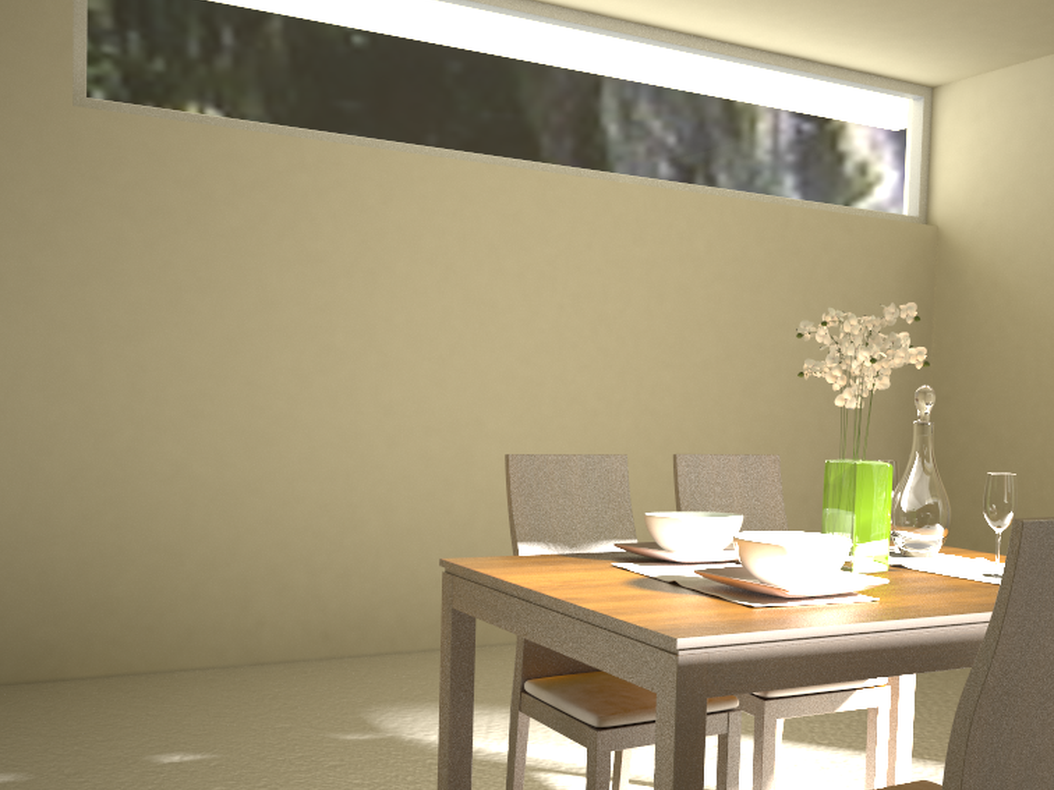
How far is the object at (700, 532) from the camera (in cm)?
289.3
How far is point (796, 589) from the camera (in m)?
2.414
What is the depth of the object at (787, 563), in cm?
242.9
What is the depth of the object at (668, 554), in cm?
289.3
